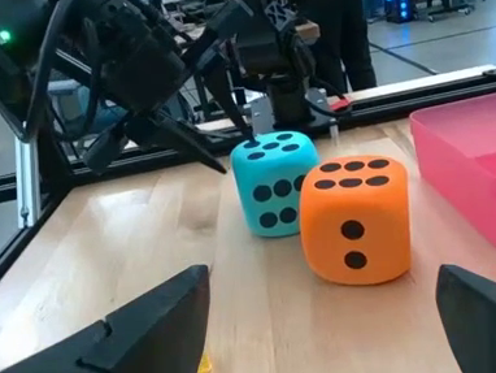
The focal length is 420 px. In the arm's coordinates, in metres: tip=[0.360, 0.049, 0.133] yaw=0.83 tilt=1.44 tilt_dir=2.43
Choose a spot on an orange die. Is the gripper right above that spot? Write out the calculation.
Orange die: pixel (356, 187)
Going straight down, the gripper lands: below the image
Offset right in the image: about 0.025 m
Offset up in the image: about 0.189 m
Image right, in the arm's axes = (cos(yaw), sin(yaw)) = (cos(0.83), sin(0.83)) = (0.675, 0.738)
Image up, in the arm's axes = (-sin(yaw), cos(yaw)) = (-0.738, 0.675)
Move = offset right * image right + offset up * image up = 0.025 * (0.675, 0.738) + 0.189 * (-0.738, 0.675) = (-0.123, 0.146) m
Goal = tip + move = (0.360, 0.049) + (-0.123, 0.146) = (0.237, 0.195) m
Length of the move = sqrt((-0.123)^2 + 0.146^2) = 0.191 m
Lined up (within 0.02 m)? 0.191 >= 0.02, so no
